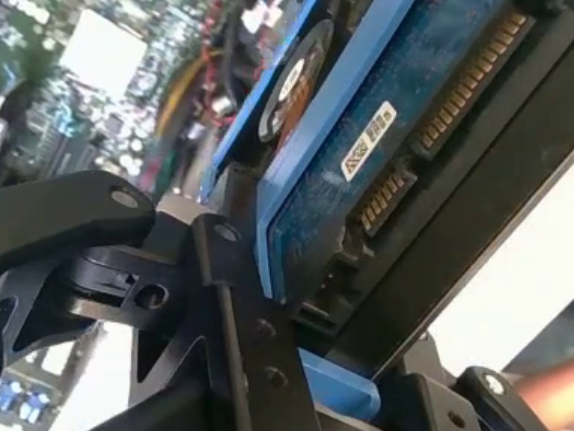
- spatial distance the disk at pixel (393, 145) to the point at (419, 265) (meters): 0.020
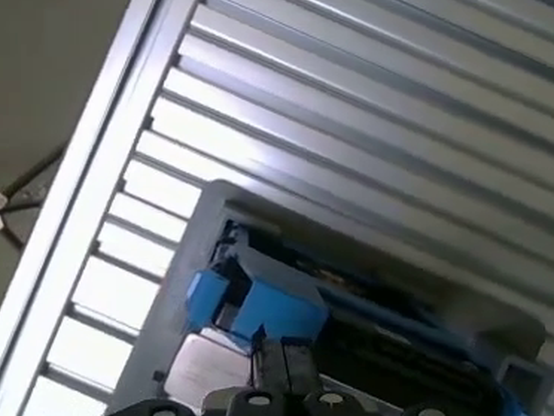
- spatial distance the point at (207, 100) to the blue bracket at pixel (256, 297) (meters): 0.179
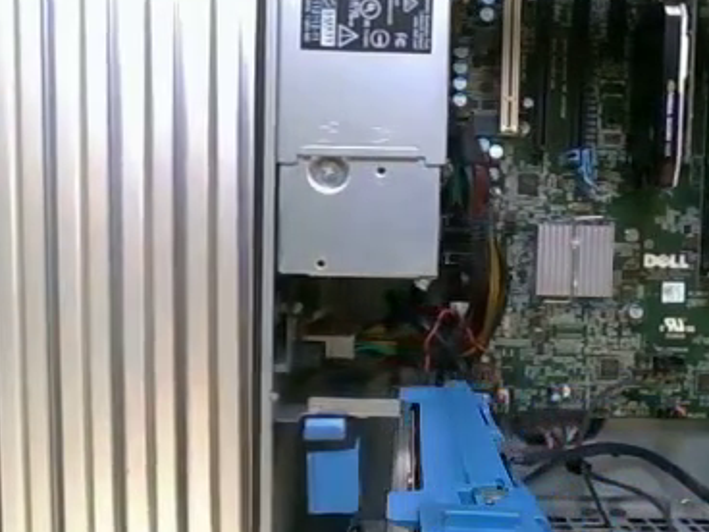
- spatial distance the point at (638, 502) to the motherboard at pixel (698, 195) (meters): 0.189
